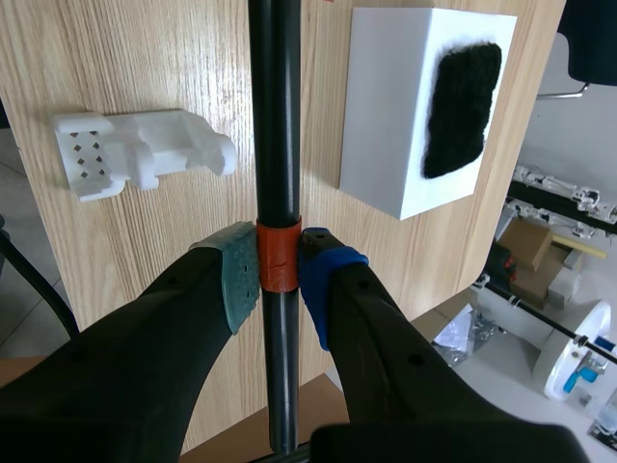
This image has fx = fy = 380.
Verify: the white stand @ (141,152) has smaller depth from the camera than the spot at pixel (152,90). yes
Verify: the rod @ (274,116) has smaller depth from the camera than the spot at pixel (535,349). yes
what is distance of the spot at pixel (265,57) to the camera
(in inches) 3.7 in
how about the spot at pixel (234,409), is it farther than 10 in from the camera yes
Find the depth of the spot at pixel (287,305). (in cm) 12.4 cm
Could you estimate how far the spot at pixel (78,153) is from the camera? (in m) 0.219 m
